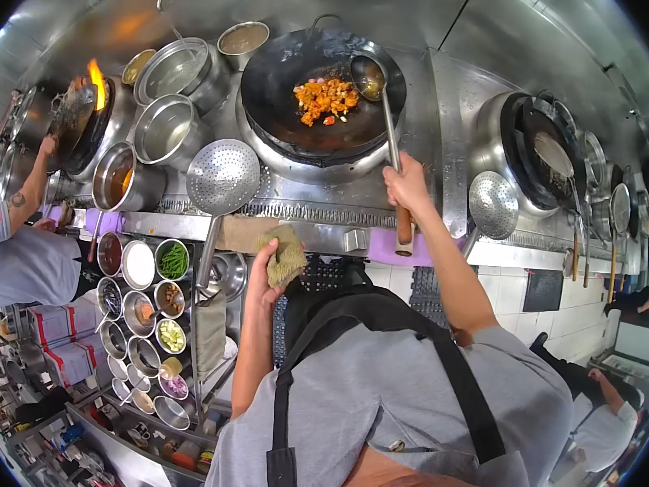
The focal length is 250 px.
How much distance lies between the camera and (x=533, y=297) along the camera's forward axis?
4.252ft

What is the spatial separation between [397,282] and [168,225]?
1.18 metres

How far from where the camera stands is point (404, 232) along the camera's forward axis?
42.5 cm

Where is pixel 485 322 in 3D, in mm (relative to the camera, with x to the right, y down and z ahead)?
(283, 138, 355)

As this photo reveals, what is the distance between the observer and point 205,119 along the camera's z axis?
29.24 inches

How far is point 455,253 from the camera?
0.39 metres

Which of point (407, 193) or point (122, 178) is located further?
point (122, 178)

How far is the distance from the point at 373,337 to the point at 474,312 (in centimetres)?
20.2

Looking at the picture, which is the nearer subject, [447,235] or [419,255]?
[447,235]

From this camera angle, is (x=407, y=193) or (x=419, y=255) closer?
(x=407, y=193)

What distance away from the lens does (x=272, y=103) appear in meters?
0.56

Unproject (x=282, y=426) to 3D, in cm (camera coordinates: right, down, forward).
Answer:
(-4.2, 19.0, 20.5)

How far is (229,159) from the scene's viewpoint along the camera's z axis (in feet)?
2.31

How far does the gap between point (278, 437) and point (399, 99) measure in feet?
2.43

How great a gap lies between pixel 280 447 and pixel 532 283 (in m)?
1.90

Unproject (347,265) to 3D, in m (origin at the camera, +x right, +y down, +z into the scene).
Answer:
(0.131, 0.122, 1.404)

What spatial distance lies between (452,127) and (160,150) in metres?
0.98

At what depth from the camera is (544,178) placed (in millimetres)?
590

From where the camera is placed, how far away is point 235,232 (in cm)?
67.6

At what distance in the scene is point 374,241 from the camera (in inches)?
26.13

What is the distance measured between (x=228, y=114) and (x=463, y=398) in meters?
0.90
